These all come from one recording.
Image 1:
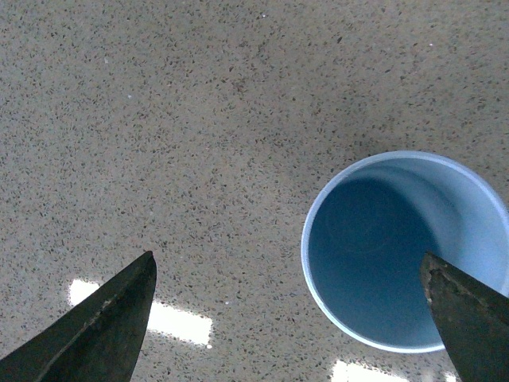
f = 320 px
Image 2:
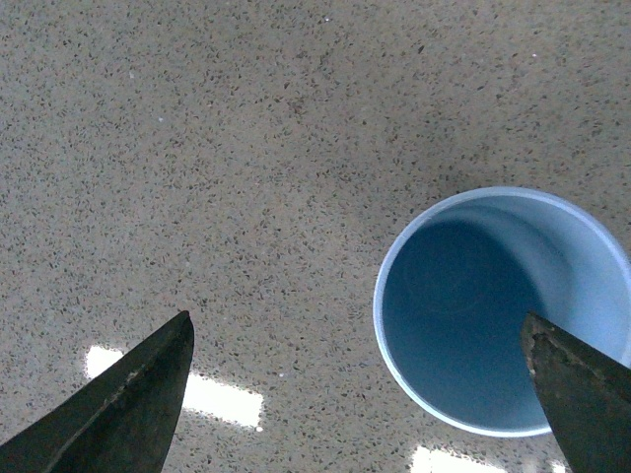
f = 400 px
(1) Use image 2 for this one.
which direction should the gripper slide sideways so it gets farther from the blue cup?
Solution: left
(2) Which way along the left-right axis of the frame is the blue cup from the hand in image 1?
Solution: right
